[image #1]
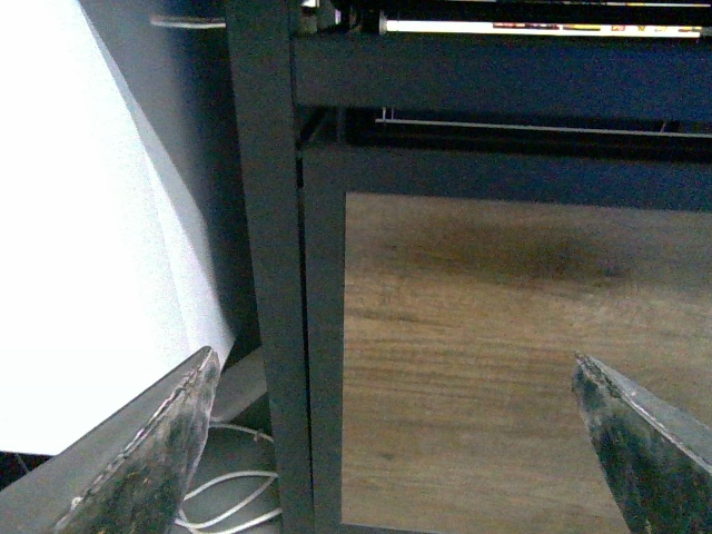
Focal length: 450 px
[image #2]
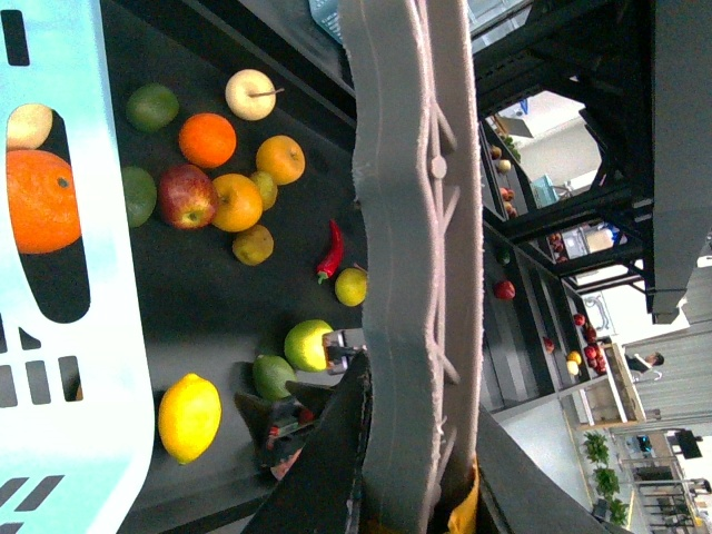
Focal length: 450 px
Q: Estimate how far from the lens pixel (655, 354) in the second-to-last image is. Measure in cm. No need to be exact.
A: About 32 centimeters
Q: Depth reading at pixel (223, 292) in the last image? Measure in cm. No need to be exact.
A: About 62 centimeters
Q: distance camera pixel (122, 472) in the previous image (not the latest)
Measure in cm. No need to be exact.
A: About 7 centimeters
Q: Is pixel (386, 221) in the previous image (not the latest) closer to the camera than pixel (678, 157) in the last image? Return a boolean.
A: True
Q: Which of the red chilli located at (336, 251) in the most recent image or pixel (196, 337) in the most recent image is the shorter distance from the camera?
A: Pixel (196, 337) in the most recent image
